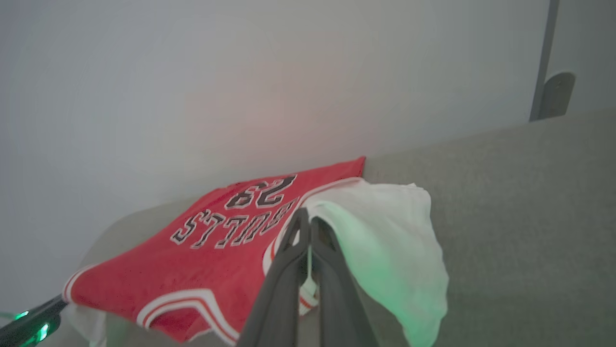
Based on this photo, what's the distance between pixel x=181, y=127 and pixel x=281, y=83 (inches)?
10 inches.
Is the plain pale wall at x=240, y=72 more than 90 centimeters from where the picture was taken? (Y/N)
N.
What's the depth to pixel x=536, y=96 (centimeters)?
35 centimeters.
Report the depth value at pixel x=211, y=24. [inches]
13 inches.
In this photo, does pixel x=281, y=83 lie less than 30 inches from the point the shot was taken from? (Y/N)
Y.
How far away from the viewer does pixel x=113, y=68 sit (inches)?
16 inches.
